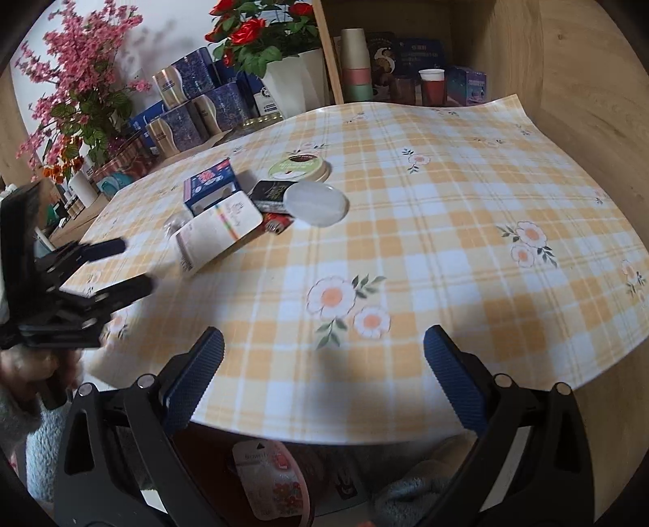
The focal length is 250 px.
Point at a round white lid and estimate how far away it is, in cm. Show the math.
Position in the image: (316, 204)
Edges: (286, 189), (344, 216)
Span in pixels = sqrt((344 - 286)^2 + (216 - 189)^2) = 64 px
True span: about 6.7 cm
Distance = focal length * true span / span in pixels = 250 * 6.7 / 64 = 26.2 cm
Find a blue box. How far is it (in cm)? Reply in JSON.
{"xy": [215, 183], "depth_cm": 29.4}
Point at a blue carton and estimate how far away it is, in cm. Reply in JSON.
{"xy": [138, 123], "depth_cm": 71.9}
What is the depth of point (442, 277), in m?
0.186
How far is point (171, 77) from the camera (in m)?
0.537
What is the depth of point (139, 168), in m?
0.687
